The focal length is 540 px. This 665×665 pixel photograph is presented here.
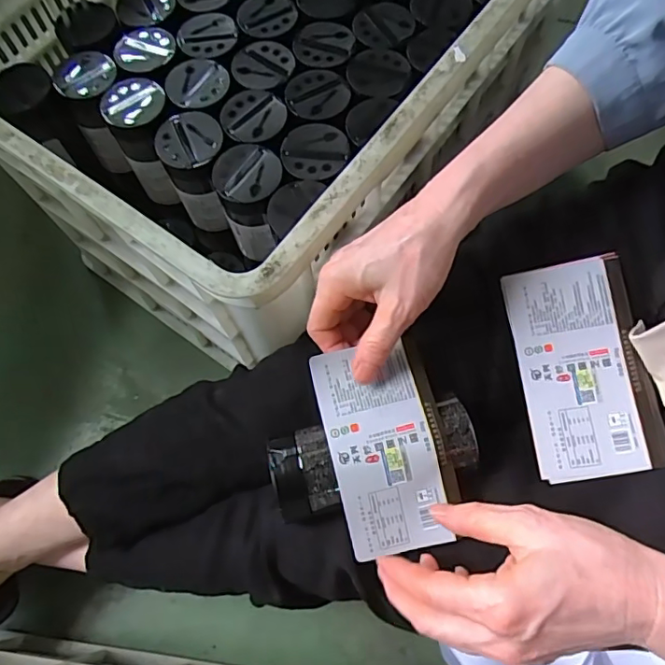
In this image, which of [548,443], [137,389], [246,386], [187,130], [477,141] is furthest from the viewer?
[137,389]

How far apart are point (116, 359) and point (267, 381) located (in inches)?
15.23

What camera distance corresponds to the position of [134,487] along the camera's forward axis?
454mm

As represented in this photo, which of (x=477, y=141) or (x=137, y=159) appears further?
(x=137, y=159)

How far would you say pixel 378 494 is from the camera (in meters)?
0.370

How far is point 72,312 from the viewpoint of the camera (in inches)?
29.53

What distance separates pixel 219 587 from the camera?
1.547ft

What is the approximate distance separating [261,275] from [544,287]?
213 mm

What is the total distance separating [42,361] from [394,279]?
582 mm

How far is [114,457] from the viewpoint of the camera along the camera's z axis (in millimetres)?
465

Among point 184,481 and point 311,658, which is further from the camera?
point 311,658

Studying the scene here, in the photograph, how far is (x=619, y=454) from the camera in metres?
0.380

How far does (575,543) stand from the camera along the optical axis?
0.953 ft

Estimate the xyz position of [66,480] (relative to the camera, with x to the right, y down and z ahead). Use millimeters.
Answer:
(-233, 130, 469)

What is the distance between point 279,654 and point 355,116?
0.573 m

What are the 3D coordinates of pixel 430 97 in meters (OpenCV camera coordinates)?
(0.077, -0.186, 0.423)

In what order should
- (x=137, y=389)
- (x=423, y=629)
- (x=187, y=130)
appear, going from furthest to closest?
(x=137, y=389)
(x=187, y=130)
(x=423, y=629)

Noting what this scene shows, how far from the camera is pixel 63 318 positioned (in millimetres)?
747

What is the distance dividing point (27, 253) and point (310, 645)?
2.099 feet

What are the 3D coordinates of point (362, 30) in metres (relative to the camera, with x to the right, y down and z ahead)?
(0.031, -0.304, 0.539)

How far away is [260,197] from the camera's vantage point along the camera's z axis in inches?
18.41

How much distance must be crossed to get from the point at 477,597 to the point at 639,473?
0.548ft

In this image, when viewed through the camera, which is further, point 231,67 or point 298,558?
point 231,67
